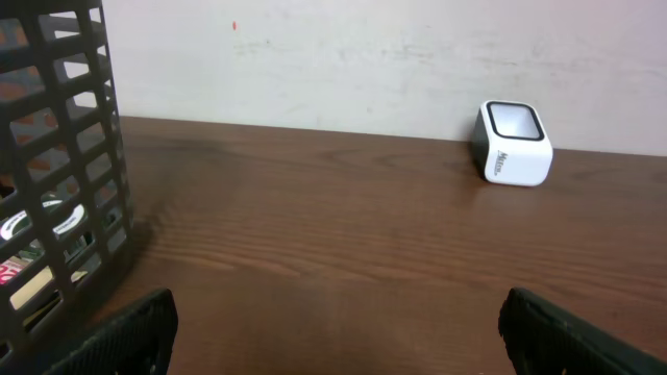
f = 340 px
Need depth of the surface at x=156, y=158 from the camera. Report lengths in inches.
19.4 inches.
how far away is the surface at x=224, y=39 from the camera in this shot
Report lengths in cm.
55.0 centimeters.
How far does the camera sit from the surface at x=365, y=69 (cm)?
55.1 centimeters.
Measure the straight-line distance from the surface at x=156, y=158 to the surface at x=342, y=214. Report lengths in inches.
11.6 inches.
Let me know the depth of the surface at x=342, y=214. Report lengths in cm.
40.3 centimeters.
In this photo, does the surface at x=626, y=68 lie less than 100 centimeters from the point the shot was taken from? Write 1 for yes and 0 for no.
1
